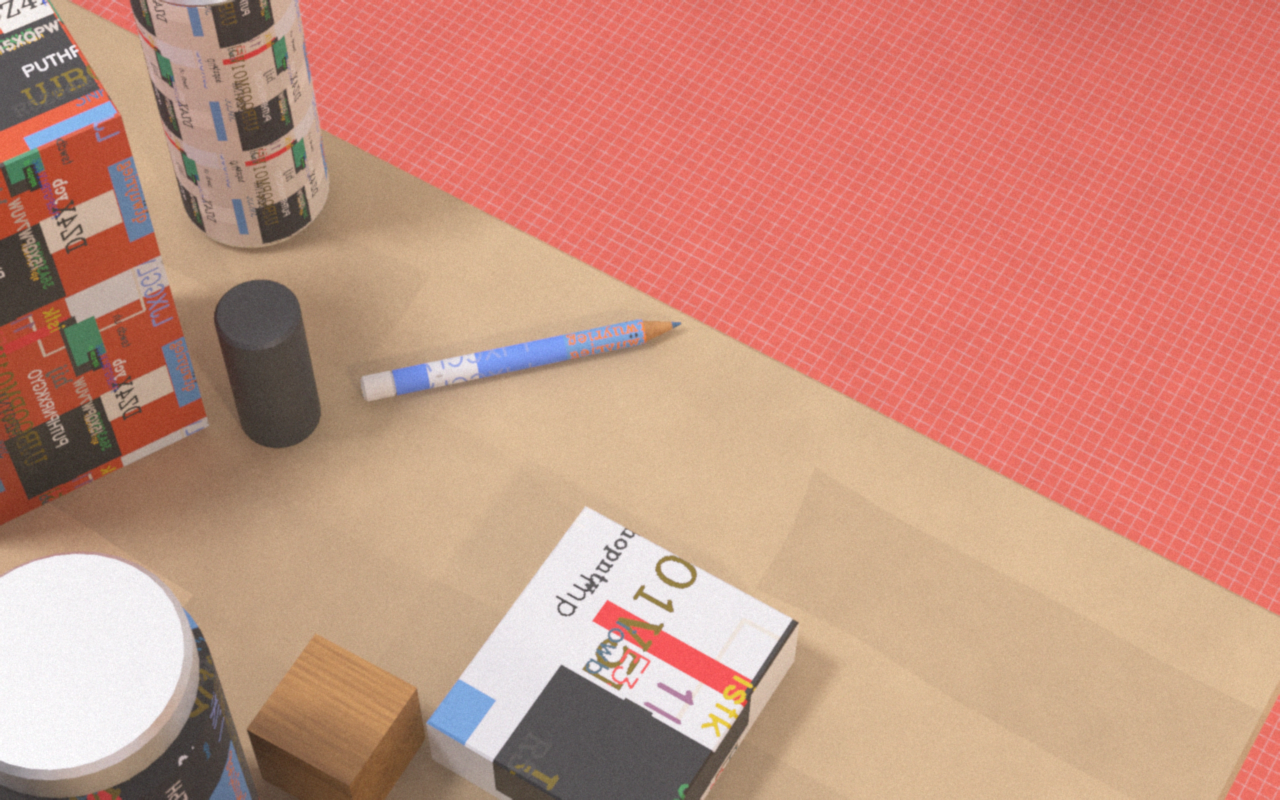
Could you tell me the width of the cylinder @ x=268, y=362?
1.0 inches.
